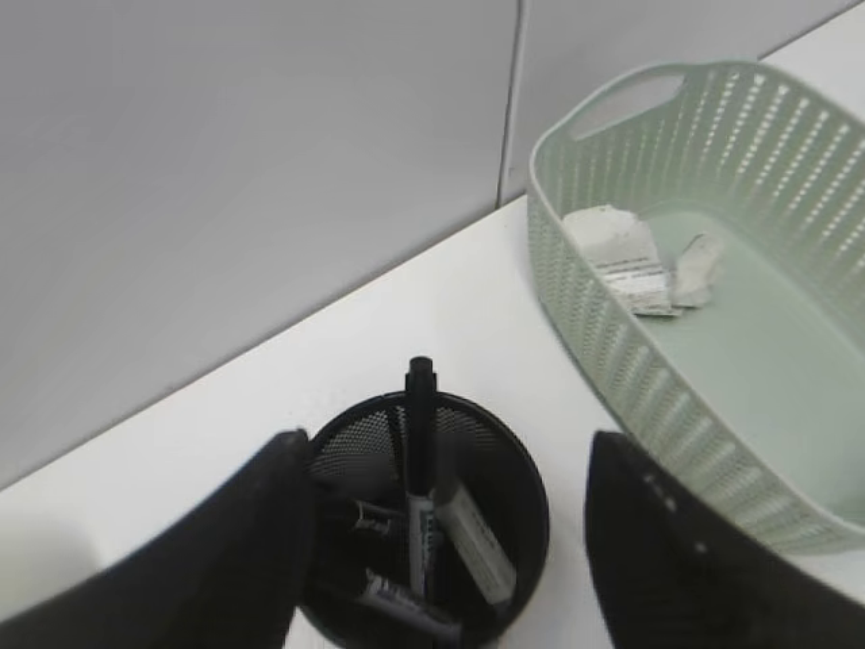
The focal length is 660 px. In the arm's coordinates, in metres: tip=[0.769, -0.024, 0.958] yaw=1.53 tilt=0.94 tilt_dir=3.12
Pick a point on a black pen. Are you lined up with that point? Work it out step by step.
Black pen: pixel (418, 460)
Spot straight below the gripper: (446, 592)
Gap right in the picture ~ -0.010 m
Gap up in the picture ~ 0.038 m
Picture right, in the arm's axes = (cos(yaw), sin(yaw)) = (cos(1.53), sin(1.53)) = (0.041, 0.999)
Picture up, in the arm's axes = (-sin(yaw), cos(yaw)) = (-0.999, 0.041)
Move = gap right * picture right + gap up * picture up = -0.010 * (0.041, 0.999) + 0.038 * (-0.999, 0.041) = (-0.038, -0.008) m
New position = tip + move = (0.769, -0.024) + (-0.038, -0.008) = (0.731, -0.032) m
Length of the move = sqrt((-0.038)**2 + (-0.008)**2) = 0.039 m
Lined up (within 0.02 m)? 0.039 >= 0.02, so no
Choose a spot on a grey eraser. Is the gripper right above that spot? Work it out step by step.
Grey eraser: pixel (476, 542)
Spot straight below the gripper: (446, 592)
Gap right in the picture ~ 0.009 m
Gap up in the picture ~ 0.012 m
Picture right, in the arm's axes = (cos(yaw), sin(yaw)) = (cos(1.53), sin(1.53)) = (0.041, 0.999)
Picture up, in the arm's axes = (-sin(yaw), cos(yaw)) = (-0.999, 0.041)
Move = gap right * picture right + gap up * picture up = 0.009 * (0.041, 0.999) + 0.012 * (-0.999, 0.041) = (-0.012, 0.009) m
New position = tip + move = (0.769, -0.024) + (-0.012, 0.009) = (0.757, -0.015) m
Length of the move = sqrt((-0.012)**2 + 0.009**2) = 0.015 m
Lined up (within 0.02 m)? 0.015 < 0.02, so yes
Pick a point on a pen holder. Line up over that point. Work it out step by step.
Pen holder: pixel (521, 465)
Spot straight below the gripper: (446, 592)
Gap right in the picture ~ 0.024 m
Gap up in the picture ~ 0.035 m
Picture right, in the arm's axes = (cos(yaw), sin(yaw)) = (cos(1.53), sin(1.53)) = (0.041, 0.999)
Picture up, in the arm's axes = (-sin(yaw), cos(yaw)) = (-0.999, 0.041)
Move = gap right * picture right + gap up * picture up = 0.024 * (0.041, 0.999) + 0.035 * (-0.999, 0.041) = (-0.034, 0.025) m
New position = tip + move = (0.769, -0.024) + (-0.034, 0.025) = (0.735, 0.001) m
Length of the move = sqrt((-0.034)**2 + 0.025**2) = 0.042 m
Lined up to begin with (within 0.02 m)? 0.042 >= 0.02, so no
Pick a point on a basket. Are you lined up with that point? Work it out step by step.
Basket: pixel (756, 419)
Spot straight below the gripper: (446, 592)
Gap right in the picture ~ 0.147 m
Gap up in the picture ~ 0.092 m
Picture right, in the arm's axes = (cos(yaw), sin(yaw)) = (cos(1.53), sin(1.53)) = (0.041, 0.999)
Picture up, in the arm's axes = (-sin(yaw), cos(yaw)) = (-0.999, 0.041)
Move = gap right * picture right + gap up * picture up = 0.147 * (0.041, 0.999) + 0.092 * (-0.999, 0.041) = (-0.086, 0.151) m
New position = tip + move = (0.769, -0.024) + (-0.086, 0.151) = (0.683, 0.127) m
Length of the move = sqrt((-0.086)**2 + 0.151**2) = 0.174 m
Lined up (within 0.02 m)? 0.174 >= 0.02, so no
